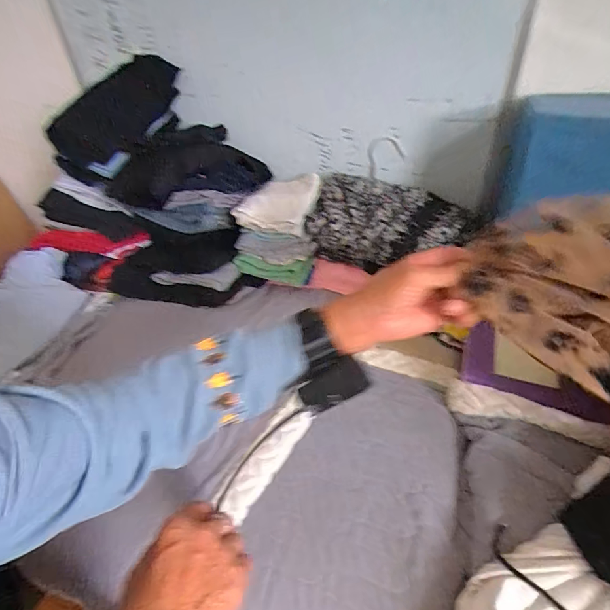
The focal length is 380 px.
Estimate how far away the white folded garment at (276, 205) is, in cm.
76.8
